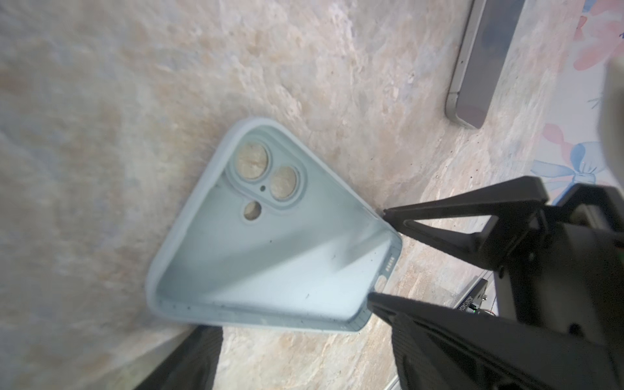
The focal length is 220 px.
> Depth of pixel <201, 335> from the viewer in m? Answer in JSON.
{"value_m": 0.08}
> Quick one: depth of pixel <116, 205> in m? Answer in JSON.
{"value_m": 0.07}
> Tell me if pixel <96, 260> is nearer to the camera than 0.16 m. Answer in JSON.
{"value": true}
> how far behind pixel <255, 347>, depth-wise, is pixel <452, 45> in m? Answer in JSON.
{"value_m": 0.04}
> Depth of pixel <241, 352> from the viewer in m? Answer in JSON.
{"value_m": 0.11}
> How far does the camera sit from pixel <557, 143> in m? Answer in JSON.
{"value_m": 0.46}
